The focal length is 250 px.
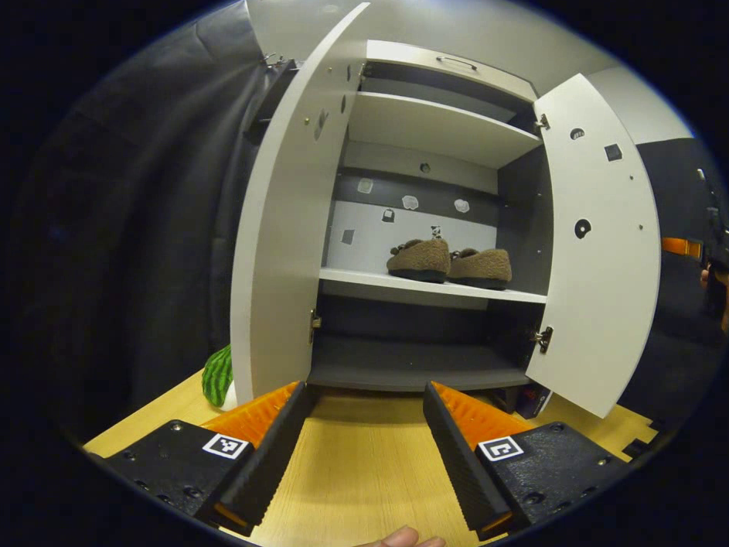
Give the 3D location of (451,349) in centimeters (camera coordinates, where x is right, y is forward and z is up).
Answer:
(23.0, 60.0, -22.8)

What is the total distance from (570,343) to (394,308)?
47.1cm

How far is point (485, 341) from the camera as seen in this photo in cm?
65.2

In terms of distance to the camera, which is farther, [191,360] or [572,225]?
[191,360]

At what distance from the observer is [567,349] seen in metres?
0.33

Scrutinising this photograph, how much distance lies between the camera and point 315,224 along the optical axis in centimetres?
32.3

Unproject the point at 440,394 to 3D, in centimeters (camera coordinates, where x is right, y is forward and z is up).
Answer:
(4.4, 12.3, -8.0)

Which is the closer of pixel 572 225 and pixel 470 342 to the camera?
pixel 572 225

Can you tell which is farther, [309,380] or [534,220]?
[534,220]

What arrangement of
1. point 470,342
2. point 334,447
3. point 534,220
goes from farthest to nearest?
point 470,342, point 534,220, point 334,447

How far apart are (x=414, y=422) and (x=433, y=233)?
1.875 feet

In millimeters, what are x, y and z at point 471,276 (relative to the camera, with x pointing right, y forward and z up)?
(214, 461, -6)

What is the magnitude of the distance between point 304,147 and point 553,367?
57.0 cm

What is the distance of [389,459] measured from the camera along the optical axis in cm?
30.4

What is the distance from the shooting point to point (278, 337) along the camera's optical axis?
8.59 inches

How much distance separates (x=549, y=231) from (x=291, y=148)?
1.812ft

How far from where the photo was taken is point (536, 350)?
414mm

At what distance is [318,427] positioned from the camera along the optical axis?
1.243 ft

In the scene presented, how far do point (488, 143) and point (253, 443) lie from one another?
0.77 meters

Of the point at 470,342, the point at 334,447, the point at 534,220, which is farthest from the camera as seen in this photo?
the point at 470,342

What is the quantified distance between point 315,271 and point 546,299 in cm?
47.3

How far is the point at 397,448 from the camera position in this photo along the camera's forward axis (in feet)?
1.10

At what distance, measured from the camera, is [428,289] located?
40.9 cm
